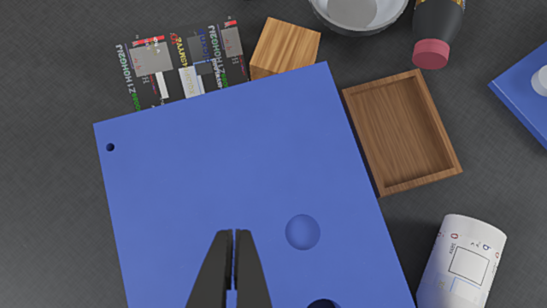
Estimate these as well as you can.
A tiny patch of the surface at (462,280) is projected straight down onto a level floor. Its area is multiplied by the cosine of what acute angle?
10 degrees
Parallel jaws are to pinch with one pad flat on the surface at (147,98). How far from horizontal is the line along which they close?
58 degrees
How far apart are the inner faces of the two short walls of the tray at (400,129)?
9.0 cm
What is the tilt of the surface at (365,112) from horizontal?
0 degrees
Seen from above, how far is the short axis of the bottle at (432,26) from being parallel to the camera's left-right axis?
14 degrees
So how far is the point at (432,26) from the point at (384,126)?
9.6 cm
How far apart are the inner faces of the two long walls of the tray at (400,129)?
6.3 cm
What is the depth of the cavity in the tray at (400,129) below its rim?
0.8 cm
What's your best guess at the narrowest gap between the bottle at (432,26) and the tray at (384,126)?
0.5 cm
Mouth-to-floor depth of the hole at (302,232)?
0.4 cm
